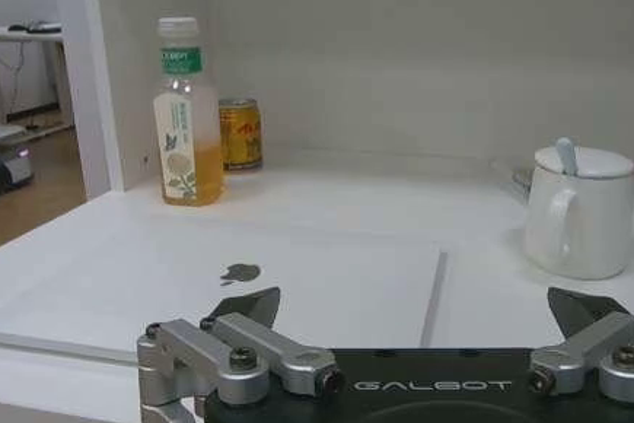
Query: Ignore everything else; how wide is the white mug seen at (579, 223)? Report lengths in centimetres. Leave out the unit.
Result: 8.5
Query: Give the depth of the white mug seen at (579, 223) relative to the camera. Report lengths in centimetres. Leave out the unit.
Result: 47.1
